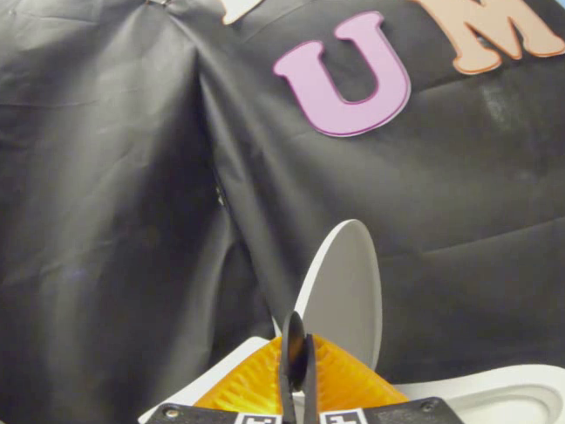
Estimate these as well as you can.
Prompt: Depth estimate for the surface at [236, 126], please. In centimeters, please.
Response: 69.3

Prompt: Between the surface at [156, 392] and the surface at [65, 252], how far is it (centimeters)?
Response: 34.4

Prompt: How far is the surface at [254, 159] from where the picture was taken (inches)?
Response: 26.6

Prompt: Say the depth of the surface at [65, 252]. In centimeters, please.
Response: 37.0

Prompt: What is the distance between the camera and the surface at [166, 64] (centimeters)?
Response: 65.7

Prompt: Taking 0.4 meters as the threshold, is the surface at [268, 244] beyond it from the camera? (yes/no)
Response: yes

